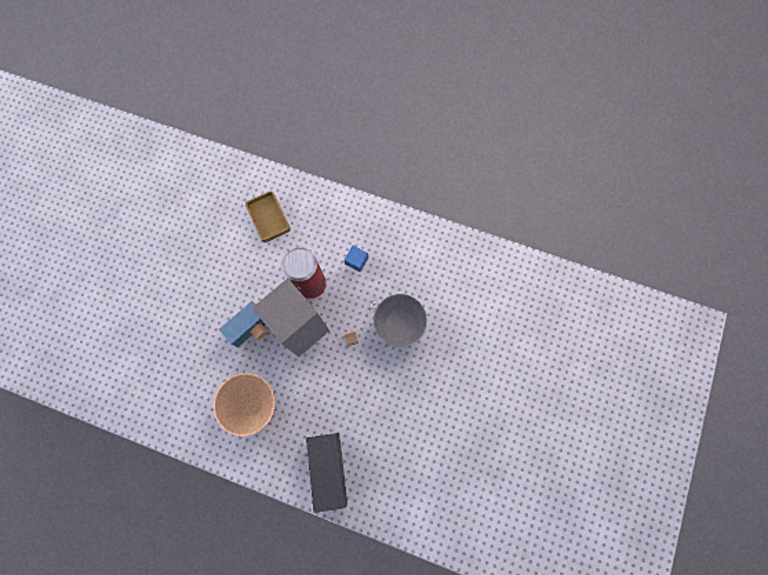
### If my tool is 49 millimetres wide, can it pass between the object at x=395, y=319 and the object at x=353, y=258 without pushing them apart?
yes

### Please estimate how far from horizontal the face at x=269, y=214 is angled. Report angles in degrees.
0

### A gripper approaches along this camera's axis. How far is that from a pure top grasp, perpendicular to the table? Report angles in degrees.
13

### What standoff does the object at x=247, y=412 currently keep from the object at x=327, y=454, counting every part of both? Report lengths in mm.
62

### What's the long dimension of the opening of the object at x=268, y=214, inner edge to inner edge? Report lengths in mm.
74

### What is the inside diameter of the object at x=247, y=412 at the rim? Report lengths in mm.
90

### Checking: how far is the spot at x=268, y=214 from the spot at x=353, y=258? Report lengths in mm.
181

